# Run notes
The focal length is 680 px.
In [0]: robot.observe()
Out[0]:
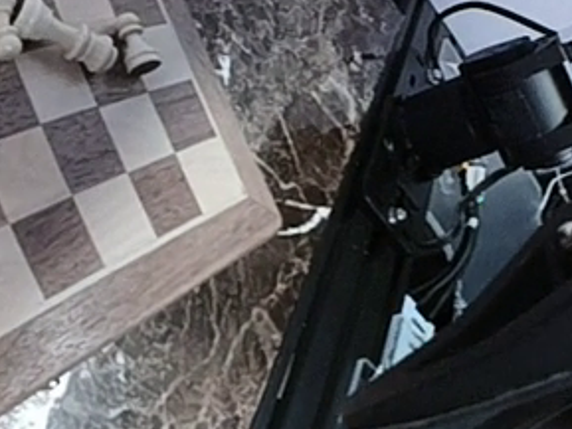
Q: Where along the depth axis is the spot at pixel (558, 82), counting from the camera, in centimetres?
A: 40.6 cm
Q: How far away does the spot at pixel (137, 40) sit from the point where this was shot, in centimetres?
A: 28.3 cm
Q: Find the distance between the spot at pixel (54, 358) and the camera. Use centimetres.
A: 22.4 cm
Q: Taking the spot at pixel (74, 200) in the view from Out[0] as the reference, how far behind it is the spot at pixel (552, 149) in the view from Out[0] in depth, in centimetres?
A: 17.1 cm
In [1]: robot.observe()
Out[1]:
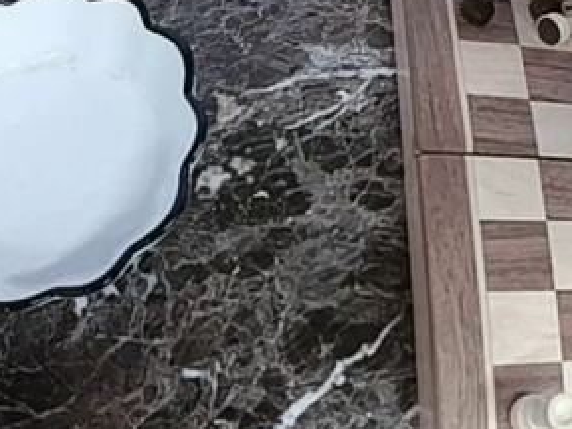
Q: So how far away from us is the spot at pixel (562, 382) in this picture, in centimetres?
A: 24.9 cm
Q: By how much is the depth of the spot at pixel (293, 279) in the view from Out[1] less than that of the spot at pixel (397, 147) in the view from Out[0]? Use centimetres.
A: 20.2 cm
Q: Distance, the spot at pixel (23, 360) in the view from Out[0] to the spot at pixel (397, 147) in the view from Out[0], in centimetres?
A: 33.2 cm
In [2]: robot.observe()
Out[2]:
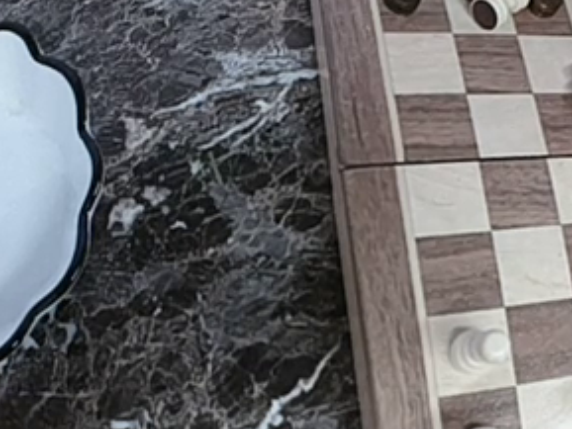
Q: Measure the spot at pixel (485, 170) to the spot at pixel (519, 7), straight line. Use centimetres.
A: 7.9 cm
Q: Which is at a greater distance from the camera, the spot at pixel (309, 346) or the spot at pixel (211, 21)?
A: The spot at pixel (211, 21)
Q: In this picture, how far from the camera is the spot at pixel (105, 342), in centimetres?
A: 25.3 cm
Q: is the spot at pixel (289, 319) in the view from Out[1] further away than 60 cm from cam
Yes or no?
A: No
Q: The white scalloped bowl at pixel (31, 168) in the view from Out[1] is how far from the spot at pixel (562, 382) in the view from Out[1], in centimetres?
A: 23.8 cm
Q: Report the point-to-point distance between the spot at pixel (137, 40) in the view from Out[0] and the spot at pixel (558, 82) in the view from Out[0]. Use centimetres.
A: 26.8 cm
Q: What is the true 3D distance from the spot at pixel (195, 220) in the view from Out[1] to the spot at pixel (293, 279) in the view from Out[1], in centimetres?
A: 4.9 cm
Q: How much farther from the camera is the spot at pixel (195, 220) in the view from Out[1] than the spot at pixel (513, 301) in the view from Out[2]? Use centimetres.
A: 4.3 cm
